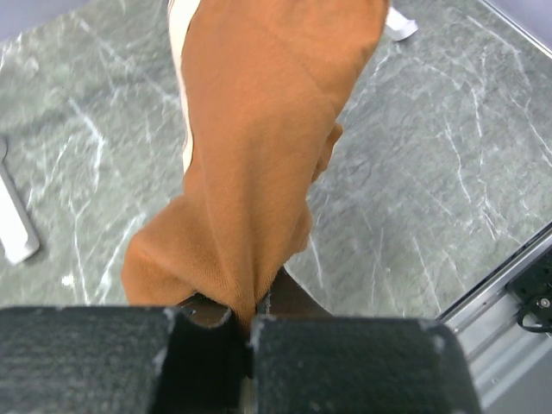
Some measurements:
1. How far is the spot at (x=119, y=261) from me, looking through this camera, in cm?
It's 41.5 cm away.
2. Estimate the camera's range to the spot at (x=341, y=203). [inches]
17.3 in or so.
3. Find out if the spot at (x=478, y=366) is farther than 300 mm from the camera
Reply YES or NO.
YES
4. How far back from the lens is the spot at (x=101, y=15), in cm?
The depth is 55.3 cm.
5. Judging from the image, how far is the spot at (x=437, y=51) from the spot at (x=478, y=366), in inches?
Roughly 17.7 in in a straight line.
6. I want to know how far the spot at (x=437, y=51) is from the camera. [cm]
The spot at (x=437, y=51) sits about 52.4 cm away.
